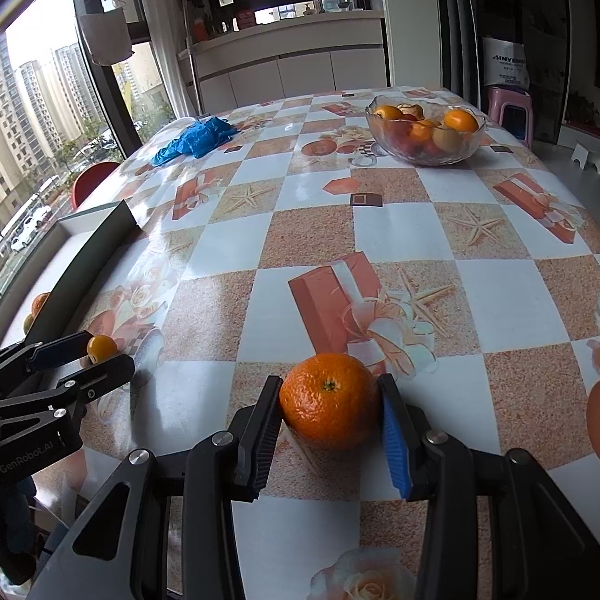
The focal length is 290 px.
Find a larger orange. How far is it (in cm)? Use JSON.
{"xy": [331, 406], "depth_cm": 9.1}
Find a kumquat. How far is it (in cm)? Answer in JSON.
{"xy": [101, 348], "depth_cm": 14.2}
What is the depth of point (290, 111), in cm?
43.1
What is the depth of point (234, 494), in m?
0.062
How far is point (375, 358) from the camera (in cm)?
13.6
